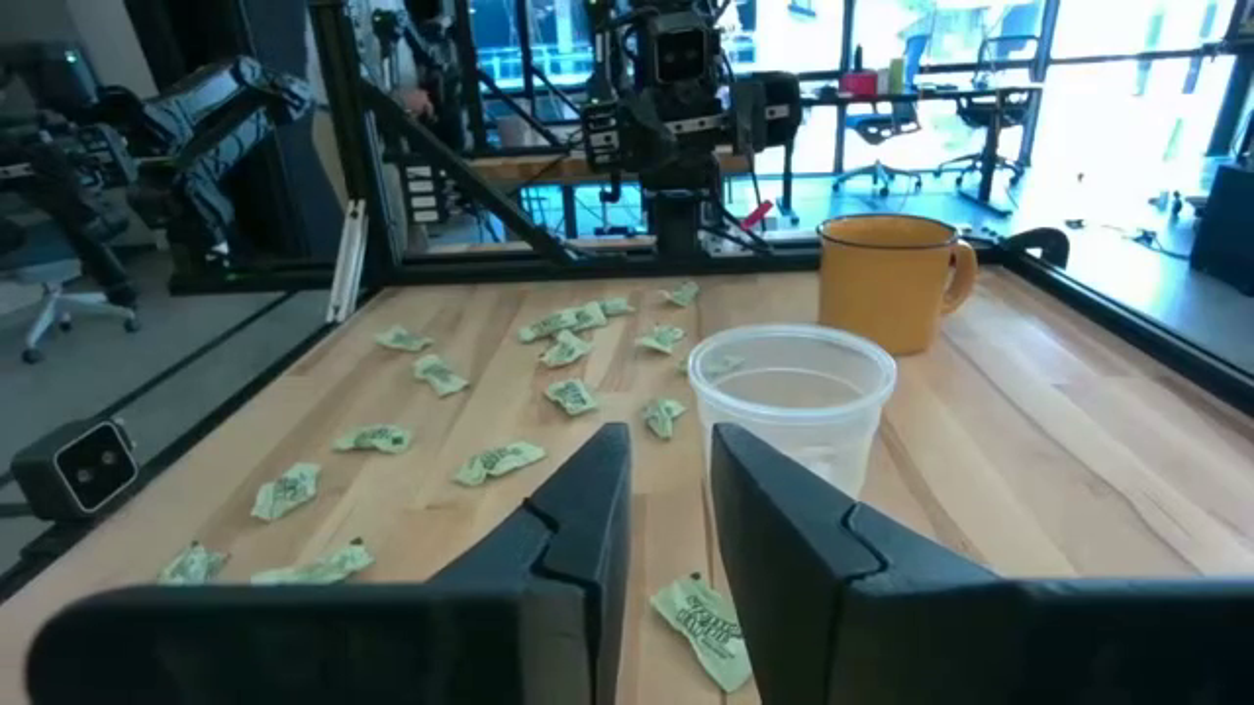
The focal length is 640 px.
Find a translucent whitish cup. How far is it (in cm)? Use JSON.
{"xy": [790, 380], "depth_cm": 38.5}
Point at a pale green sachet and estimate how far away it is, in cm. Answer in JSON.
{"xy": [349, 559], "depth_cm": 33.1}
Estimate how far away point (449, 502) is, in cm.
37.9
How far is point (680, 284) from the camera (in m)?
0.72
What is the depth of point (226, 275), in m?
0.79
